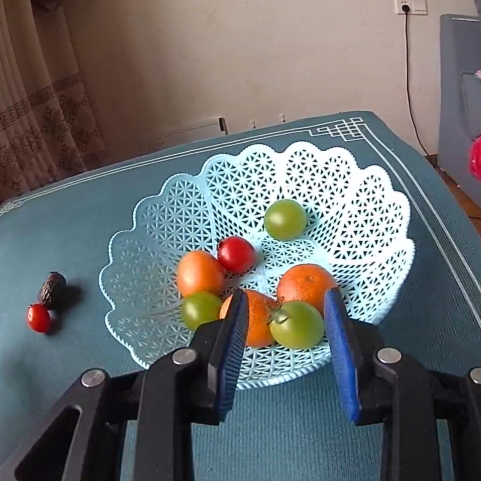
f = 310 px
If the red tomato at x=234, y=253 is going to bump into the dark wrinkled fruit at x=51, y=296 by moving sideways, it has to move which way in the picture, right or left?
left

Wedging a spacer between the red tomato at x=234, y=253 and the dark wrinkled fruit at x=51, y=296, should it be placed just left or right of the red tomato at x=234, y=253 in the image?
left

